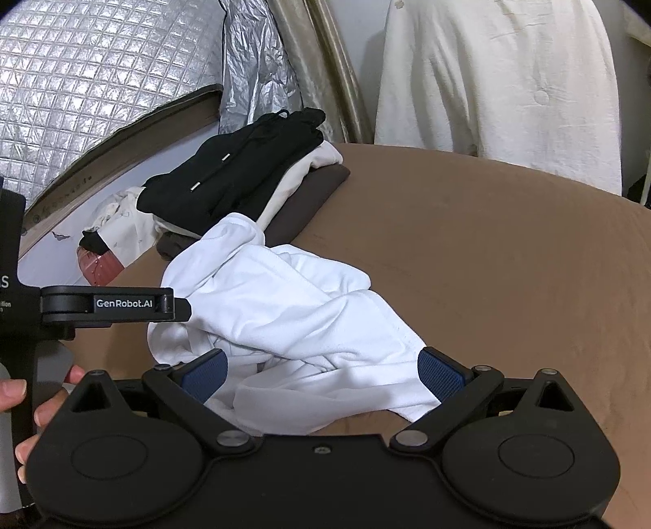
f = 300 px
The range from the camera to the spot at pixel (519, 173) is 50.1 cm.
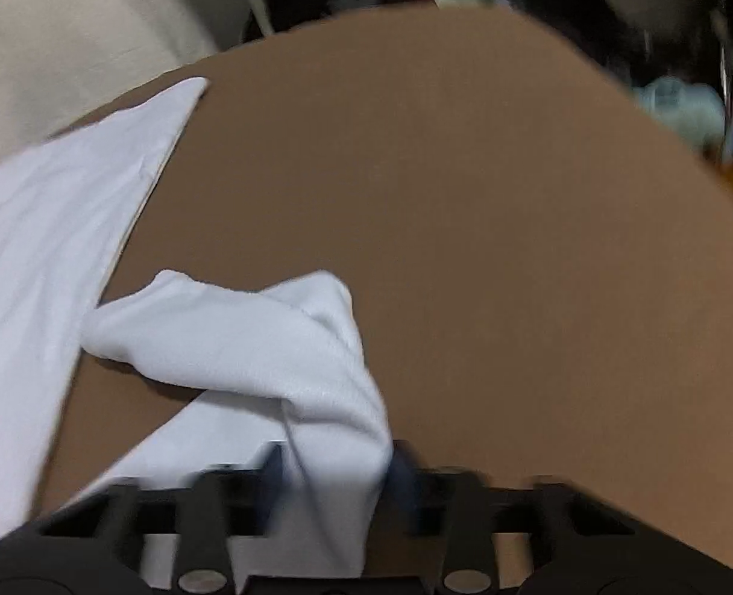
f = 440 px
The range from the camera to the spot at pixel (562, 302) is 18.0 cm.
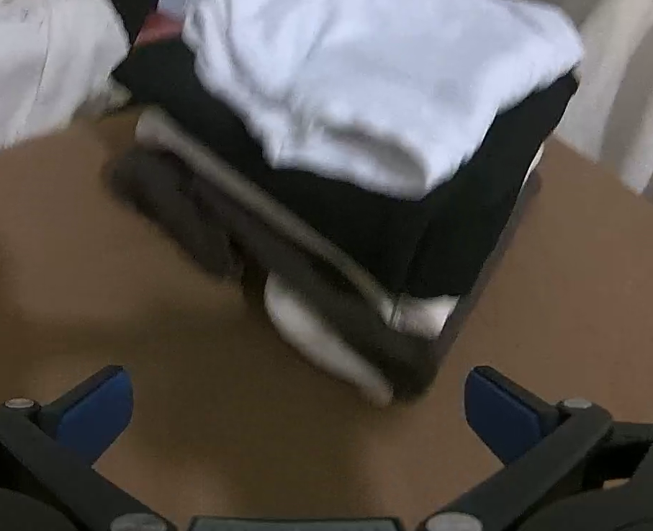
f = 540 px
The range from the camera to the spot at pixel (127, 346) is 34.7 cm.
